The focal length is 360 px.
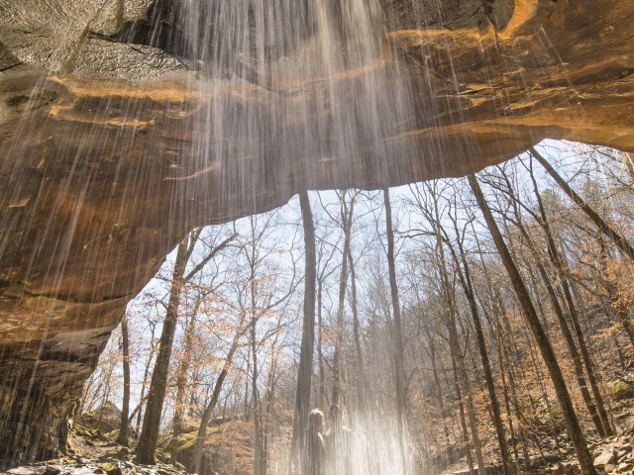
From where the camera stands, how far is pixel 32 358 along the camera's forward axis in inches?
277

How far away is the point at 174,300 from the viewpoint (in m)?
12.4

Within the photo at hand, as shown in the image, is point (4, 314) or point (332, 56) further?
point (4, 314)

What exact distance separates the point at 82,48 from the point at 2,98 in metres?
1.12

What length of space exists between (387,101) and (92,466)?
29.1 ft

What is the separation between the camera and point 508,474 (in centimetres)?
872

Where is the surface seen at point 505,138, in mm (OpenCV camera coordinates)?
(2936, -1552, 5655)

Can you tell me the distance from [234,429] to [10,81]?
17736 mm

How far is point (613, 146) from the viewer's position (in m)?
5.67

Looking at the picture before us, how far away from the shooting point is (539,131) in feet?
18.0

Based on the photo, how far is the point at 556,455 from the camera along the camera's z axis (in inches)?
478

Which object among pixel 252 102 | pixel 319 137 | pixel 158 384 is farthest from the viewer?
pixel 158 384

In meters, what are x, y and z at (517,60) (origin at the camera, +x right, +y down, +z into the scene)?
(2.27, -2.01, 4.12)

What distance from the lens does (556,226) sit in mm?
14563

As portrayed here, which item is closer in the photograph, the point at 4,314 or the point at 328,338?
the point at 4,314

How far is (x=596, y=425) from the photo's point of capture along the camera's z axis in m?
10.8

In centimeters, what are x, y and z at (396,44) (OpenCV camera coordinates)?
(85, -208, 389)

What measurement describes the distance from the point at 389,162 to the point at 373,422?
2117 centimetres

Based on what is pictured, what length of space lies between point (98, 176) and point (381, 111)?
411 cm

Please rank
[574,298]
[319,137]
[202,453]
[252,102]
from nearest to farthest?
[252,102]
[319,137]
[202,453]
[574,298]

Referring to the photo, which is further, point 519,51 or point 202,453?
point 202,453

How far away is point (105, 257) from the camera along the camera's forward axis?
6077mm

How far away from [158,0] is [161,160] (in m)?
2.23
